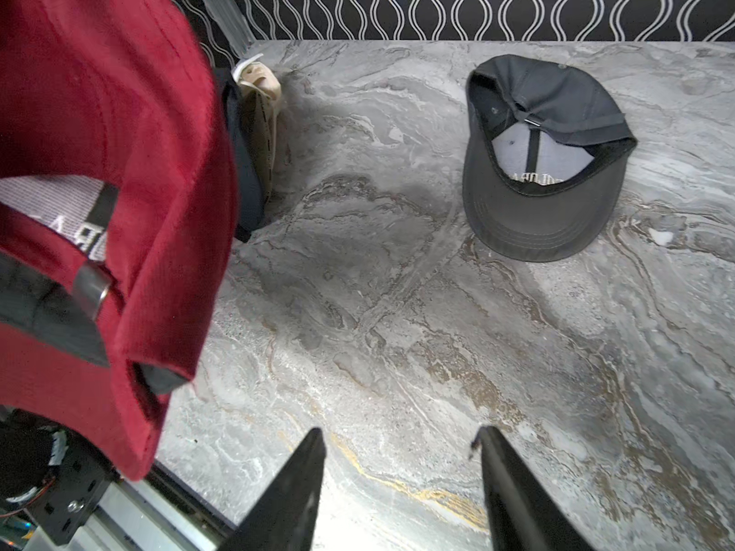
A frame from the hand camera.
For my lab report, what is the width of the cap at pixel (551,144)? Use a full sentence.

The cap at pixel (551,144) measures 172 mm across.

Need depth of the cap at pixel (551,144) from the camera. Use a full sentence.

In this image, the depth of the cap at pixel (551,144) is roughly 381 mm.

